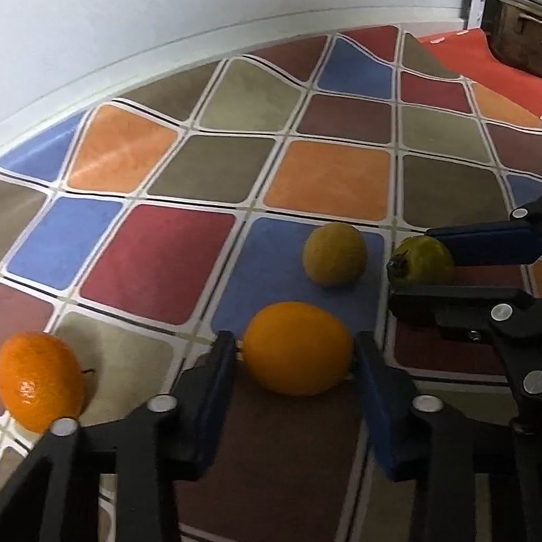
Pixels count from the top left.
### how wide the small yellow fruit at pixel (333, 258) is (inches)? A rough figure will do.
1

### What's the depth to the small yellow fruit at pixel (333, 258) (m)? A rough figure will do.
0.13

